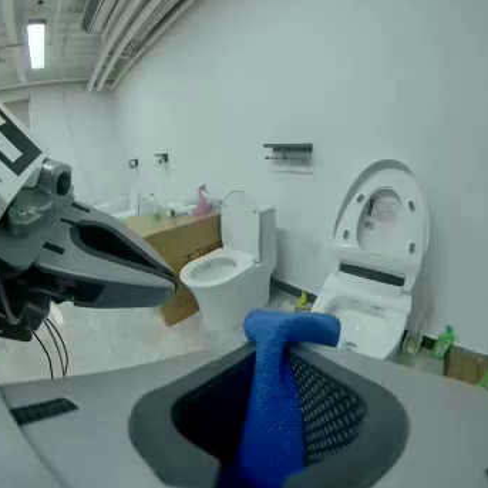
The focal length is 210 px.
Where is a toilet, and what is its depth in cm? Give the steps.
Location: (376, 259)
Opposite edges: (332, 245), (419, 268)
Size in pixels = √((419 - 332)² + (268 - 245)²) = 90 px
True size ≈ 40.3 cm
Distance = focal length × true size / size in pixels = 210 × 40.3 / 90 = 94.0 cm
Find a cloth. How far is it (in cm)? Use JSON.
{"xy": [276, 401], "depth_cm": 8.7}
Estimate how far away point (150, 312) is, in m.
1.43
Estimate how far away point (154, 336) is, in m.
1.23
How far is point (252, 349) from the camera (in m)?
0.10
